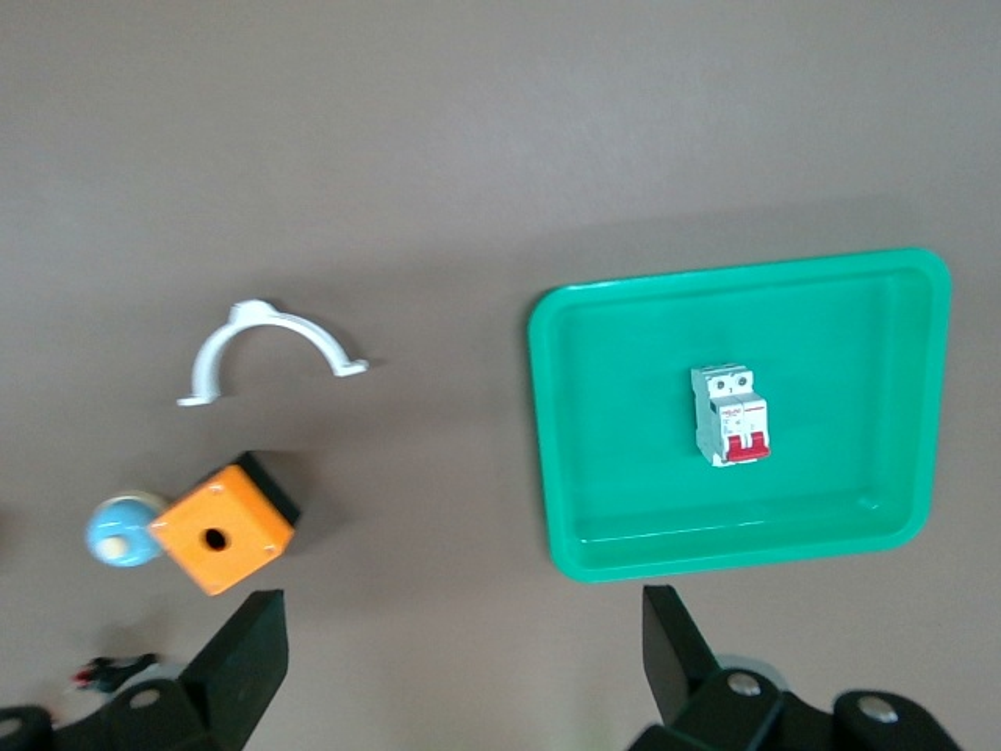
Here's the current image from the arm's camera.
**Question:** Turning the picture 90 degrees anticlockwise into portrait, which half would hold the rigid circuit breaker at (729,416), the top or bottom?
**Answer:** top

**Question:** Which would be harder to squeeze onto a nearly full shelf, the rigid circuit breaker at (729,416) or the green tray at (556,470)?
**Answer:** the green tray

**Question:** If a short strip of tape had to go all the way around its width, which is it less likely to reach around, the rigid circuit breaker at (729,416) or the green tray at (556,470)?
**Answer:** the green tray

